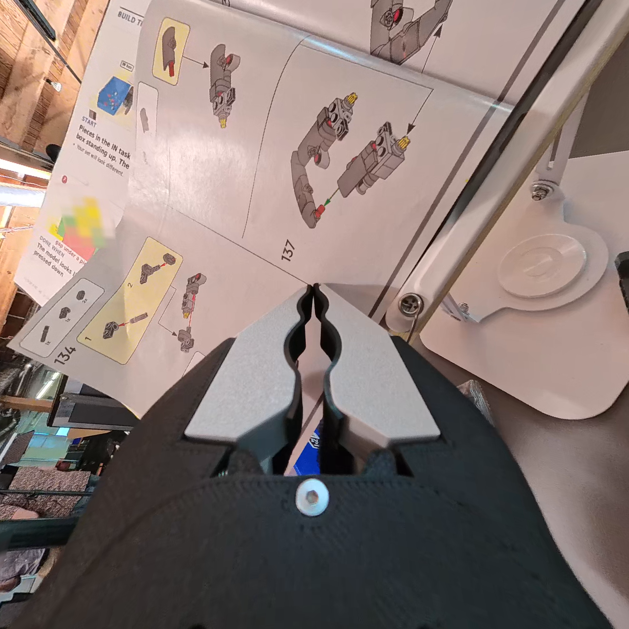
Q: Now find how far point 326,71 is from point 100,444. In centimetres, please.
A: Somewhere around 356.4 cm.
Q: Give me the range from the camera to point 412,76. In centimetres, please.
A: I'd say 10.8 cm.
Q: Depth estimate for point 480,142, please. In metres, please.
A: About 0.101 m.
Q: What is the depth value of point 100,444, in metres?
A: 2.617 m or so.
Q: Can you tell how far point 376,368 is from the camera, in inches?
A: Estimated at 3.2 in.
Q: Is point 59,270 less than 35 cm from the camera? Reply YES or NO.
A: YES
